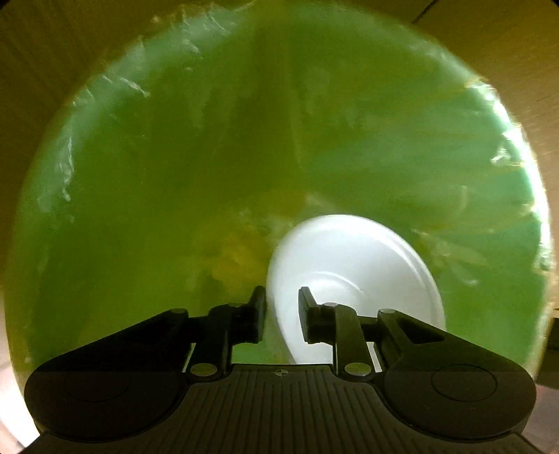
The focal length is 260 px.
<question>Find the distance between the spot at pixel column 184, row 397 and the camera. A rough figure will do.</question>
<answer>0.05 m.</answer>
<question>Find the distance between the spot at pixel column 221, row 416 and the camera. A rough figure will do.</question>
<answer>0.04 m.</answer>
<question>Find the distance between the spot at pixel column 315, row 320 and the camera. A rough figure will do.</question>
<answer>0.10 m.</answer>
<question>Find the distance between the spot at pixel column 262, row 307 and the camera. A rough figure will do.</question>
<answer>0.11 m.</answer>
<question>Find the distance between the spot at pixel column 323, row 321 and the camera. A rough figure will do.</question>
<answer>0.10 m.</answer>
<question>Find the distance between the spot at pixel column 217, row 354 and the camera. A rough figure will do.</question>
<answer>0.07 m.</answer>
